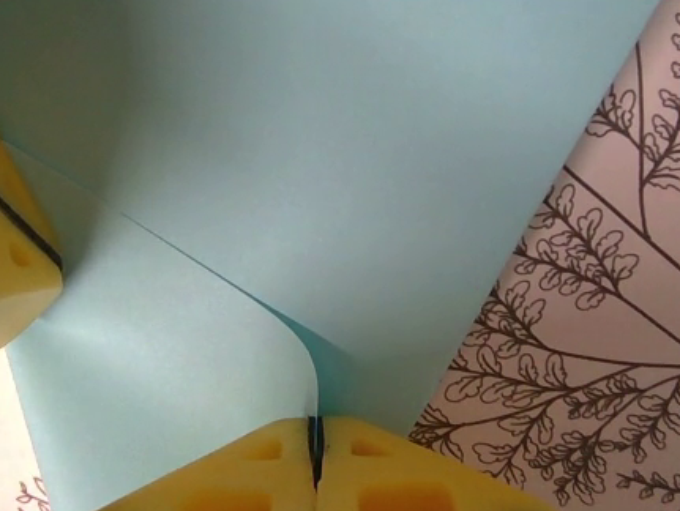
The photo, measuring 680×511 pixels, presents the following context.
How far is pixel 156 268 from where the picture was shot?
3.72 inches

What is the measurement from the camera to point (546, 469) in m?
0.093

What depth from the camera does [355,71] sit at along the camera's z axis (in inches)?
3.37

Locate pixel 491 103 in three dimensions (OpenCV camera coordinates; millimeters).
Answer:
(21, -21, 84)

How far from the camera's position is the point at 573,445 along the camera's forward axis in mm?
91

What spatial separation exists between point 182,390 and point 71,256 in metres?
0.028

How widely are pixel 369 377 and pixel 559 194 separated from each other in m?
0.038

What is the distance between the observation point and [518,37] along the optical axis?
0.082 meters

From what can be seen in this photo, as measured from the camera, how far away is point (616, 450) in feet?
0.297

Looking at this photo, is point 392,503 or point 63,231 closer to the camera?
point 392,503

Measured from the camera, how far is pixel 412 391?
0.303 feet

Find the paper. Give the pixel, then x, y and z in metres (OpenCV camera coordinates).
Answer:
(319,74), at (-0.003, -0.026, 0.086)

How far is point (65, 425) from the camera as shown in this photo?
0.102m

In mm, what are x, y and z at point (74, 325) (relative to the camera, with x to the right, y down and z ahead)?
(-43, 11, 99)

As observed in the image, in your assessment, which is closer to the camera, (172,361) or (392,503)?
(392,503)

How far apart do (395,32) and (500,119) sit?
1.9 cm
